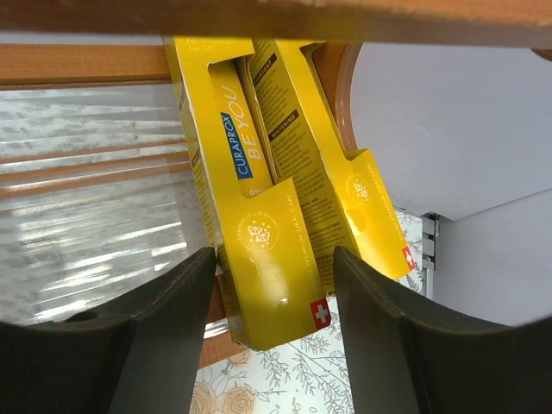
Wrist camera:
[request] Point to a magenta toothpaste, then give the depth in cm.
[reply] Not in view
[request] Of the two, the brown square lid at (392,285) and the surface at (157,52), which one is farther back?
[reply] Not in view
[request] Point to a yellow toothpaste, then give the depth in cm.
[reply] (260,250), 12.8 centimeters
